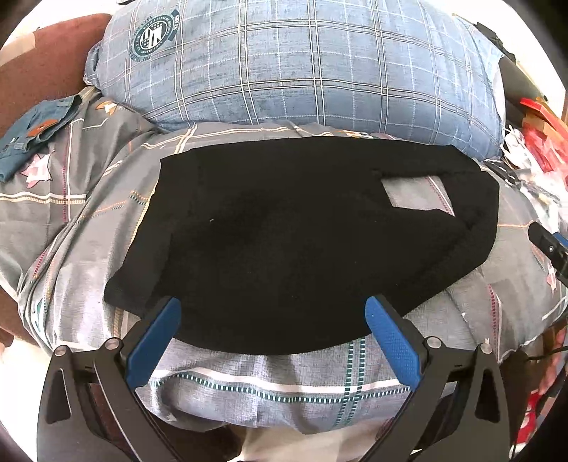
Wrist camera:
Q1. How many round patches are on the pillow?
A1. There is one round patch.

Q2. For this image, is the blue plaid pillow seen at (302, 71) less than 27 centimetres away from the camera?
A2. no

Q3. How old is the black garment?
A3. Can't tell from the photo.

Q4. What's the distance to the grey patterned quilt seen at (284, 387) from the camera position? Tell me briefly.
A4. Approximately 14.6 centimetres.

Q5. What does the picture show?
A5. A black garment lies spread on a grey patterned cover in front of a blue plaid pillow, with two gripper fingers with blue pads in the foreground.

